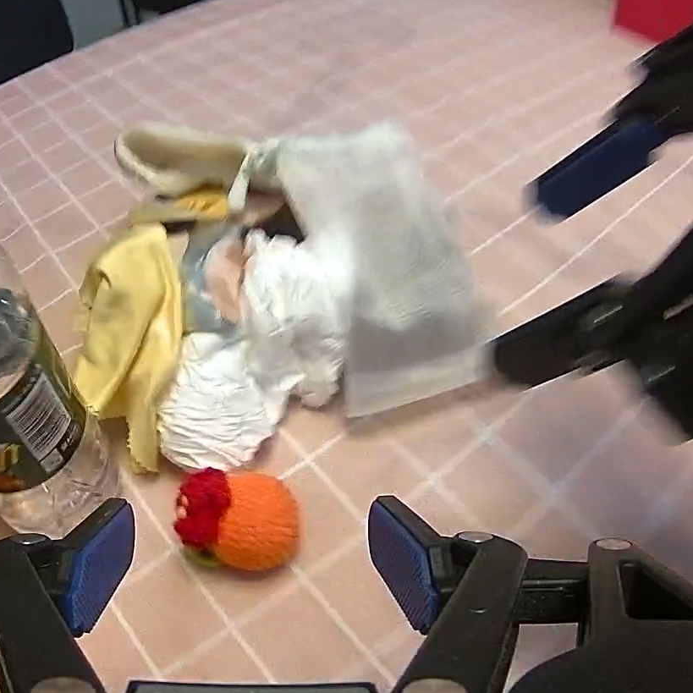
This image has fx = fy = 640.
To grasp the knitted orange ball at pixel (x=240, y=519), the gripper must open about 50 millimetres.
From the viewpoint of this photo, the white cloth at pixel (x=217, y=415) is 286 millimetres away.
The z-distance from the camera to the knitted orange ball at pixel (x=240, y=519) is 252 millimetres.
